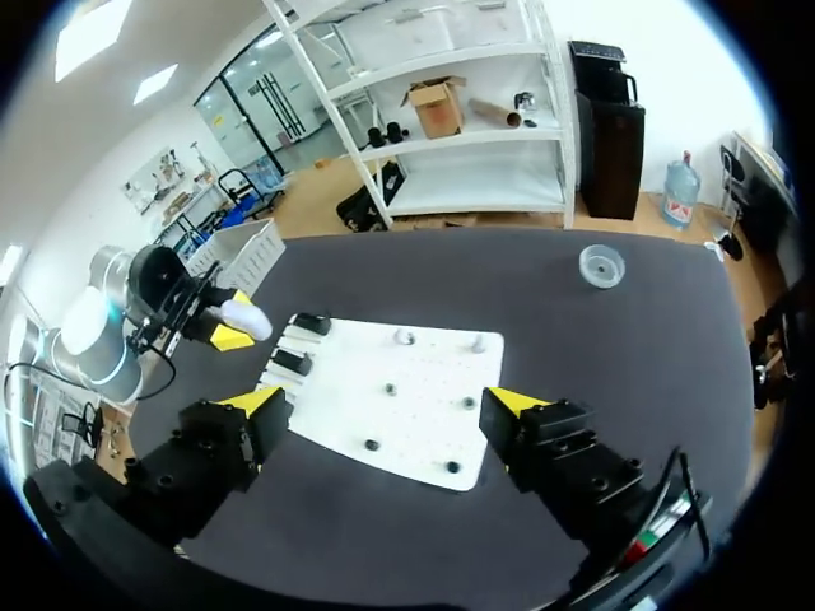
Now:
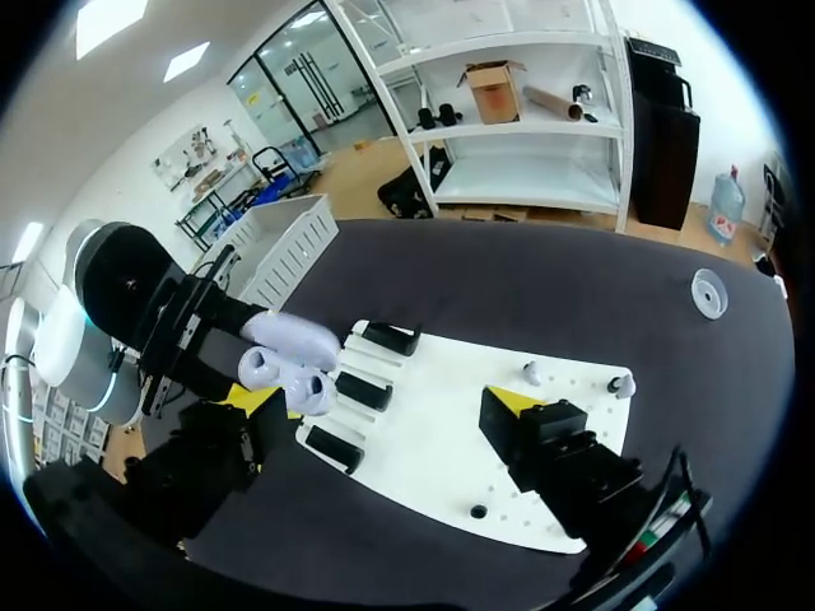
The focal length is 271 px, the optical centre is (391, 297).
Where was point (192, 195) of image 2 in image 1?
[162, 218]
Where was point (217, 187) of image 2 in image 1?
[185, 210]
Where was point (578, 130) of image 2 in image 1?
[518, 136]
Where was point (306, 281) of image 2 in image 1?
[261, 289]
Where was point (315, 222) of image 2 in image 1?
[264, 242]
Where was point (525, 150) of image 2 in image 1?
[474, 159]
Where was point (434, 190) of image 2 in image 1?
[388, 204]
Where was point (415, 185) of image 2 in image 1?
[369, 200]
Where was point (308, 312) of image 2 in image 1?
hidden
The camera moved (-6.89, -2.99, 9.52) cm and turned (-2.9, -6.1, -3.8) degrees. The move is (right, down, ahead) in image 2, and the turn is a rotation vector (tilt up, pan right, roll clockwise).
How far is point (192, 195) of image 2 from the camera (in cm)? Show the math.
Match in image 1: (162, 218)
Lens distortion: too large to triangulate
Depth: about 293.4 cm
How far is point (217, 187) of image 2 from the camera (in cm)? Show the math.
Match in image 1: (185, 210)
Lens distortion: too large to triangulate
Depth: about 313.1 cm
